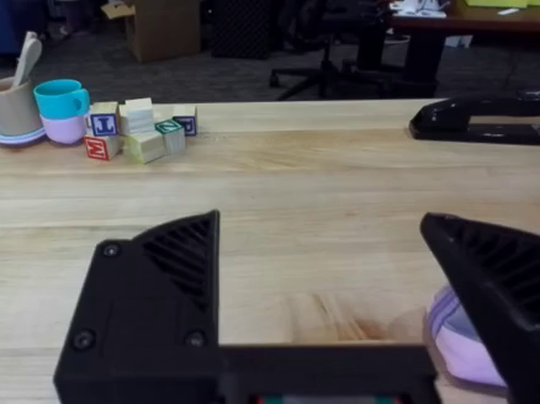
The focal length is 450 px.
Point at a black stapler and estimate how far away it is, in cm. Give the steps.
Location: (515, 120)
Edges: (492, 97), (492, 142)
Apparent size = 142 - 97 = 45 px
Real size ≈ 5.5 cm
Depth = focal length * real size / apparent size = 450 * 5.5 / 45 = 55.0 cm
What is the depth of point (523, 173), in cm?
50.7
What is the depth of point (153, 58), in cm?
314.8
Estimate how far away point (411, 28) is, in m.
1.342
